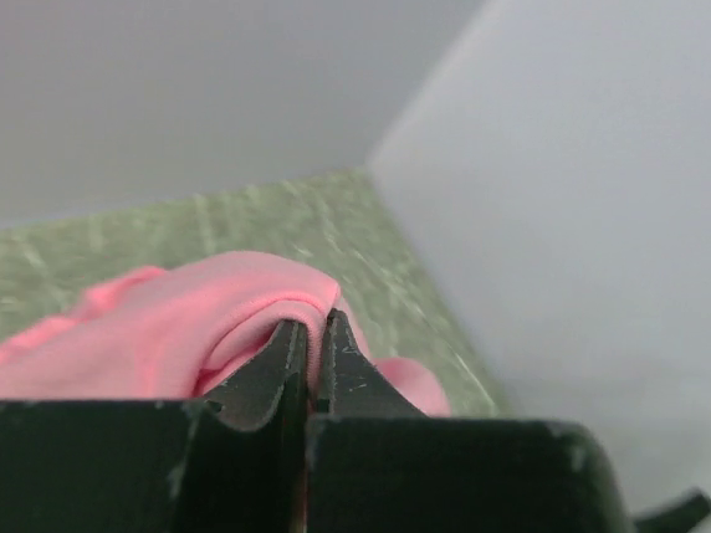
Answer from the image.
The distance between the lens and the surface at (275, 249) is 74.3 cm.
The z-distance from the camera to the surface at (674, 467) is 68.4 cm.
The distance between the camera and the surface at (686, 388) comes out to 64.6 cm.
The surface at (589, 19) sits 61.8 cm from the camera.
Depth comparison of the surface at (187, 260) and the surface at (215, 50): the farther is the surface at (187, 260).
The estimated depth of the surface at (66, 178) from the camera is 55.4 cm.
